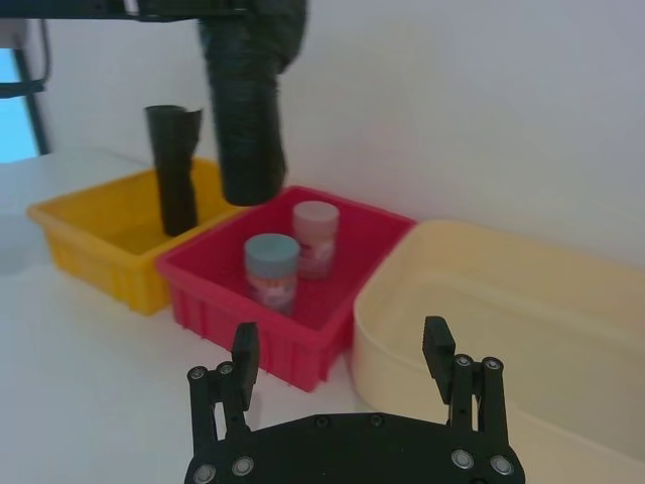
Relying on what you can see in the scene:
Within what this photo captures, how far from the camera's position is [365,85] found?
48.4cm

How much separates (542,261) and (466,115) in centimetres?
18.2

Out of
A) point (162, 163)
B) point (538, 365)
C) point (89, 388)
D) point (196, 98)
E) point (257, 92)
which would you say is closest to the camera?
point (257, 92)

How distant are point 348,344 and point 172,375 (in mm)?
157

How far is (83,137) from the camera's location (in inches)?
29.48

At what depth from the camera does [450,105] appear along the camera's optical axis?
445 millimetres

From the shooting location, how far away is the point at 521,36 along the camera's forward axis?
1.265ft

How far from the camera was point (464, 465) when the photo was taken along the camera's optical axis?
0.098 m

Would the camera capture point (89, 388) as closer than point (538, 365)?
Yes

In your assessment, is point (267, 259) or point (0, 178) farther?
point (0, 178)

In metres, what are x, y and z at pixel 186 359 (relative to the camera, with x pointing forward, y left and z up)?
(0.355, 0.124, -0.106)

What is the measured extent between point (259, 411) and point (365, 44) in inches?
16.09

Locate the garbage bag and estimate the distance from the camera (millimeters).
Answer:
[247, 121], 248 millimeters

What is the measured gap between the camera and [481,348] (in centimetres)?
39.0

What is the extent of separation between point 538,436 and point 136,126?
0.696 metres

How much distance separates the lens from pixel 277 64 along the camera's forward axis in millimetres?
245

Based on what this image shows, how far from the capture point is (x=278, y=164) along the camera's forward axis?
273 mm

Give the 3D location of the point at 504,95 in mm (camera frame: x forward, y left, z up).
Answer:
(414, -189, 155)
